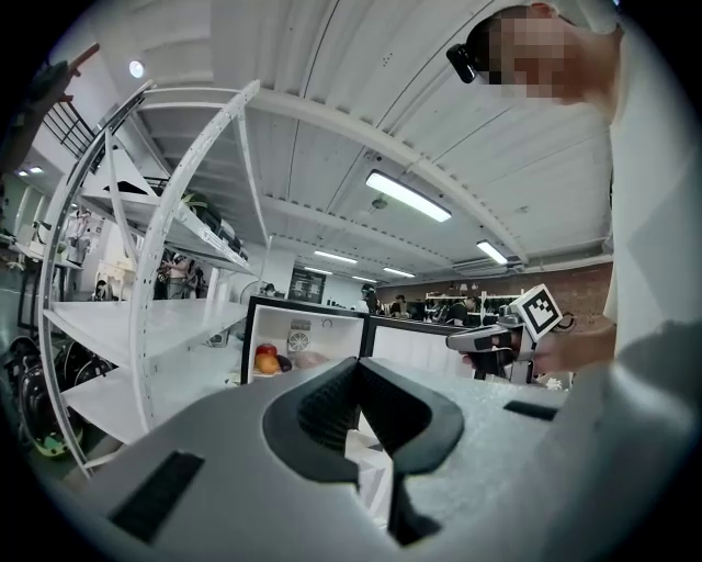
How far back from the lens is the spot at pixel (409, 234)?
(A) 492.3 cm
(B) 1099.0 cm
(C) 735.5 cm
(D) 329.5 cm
(D)
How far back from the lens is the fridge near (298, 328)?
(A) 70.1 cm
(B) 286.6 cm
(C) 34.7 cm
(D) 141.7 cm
(A)
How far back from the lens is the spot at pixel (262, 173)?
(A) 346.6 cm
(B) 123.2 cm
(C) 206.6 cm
(C)
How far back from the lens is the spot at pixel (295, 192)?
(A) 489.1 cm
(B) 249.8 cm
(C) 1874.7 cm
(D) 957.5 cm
(B)
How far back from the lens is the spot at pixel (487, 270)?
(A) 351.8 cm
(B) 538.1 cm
(A)
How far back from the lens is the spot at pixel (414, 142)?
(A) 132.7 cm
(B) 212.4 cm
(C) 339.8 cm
(A)
